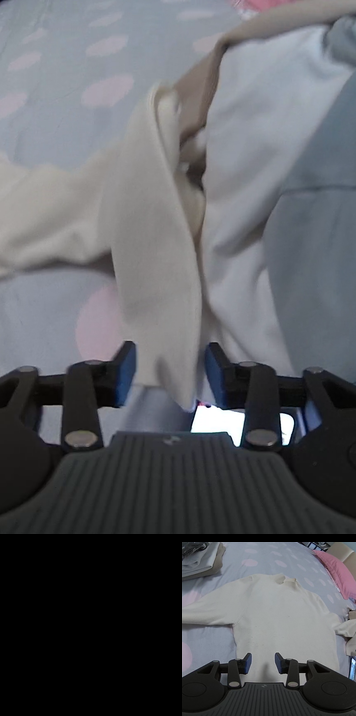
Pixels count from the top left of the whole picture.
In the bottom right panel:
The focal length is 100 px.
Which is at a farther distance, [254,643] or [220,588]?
[220,588]

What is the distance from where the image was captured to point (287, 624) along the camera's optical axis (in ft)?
0.947

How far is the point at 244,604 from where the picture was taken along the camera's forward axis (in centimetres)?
26.4

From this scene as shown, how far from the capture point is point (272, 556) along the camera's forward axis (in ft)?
1.515

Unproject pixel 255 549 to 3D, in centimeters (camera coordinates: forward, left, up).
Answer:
(43.8, 7.2, 45.7)

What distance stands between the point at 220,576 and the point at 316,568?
2.529 ft

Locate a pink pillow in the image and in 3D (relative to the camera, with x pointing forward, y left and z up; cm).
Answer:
[339, 573], at (70.7, -72.4, 55.9)

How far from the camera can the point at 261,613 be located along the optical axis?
0.272 meters

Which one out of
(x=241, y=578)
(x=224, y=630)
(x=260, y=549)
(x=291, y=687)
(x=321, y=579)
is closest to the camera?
(x=291, y=687)

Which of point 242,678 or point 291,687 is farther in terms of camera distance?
point 242,678

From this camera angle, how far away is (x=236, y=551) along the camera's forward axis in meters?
0.372

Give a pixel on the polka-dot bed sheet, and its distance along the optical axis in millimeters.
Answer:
[200, 638], 189 millimeters

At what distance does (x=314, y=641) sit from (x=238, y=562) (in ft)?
1.365

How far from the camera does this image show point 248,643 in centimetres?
22.2

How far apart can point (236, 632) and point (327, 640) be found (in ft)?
1.064

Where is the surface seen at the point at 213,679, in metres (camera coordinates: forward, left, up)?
(0.058, 0.040, -0.037)

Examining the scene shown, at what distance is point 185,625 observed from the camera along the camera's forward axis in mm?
182

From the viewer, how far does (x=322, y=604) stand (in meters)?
0.420

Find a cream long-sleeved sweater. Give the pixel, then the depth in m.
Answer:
(276, 616), 0.286 m

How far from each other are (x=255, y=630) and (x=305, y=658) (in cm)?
16.5
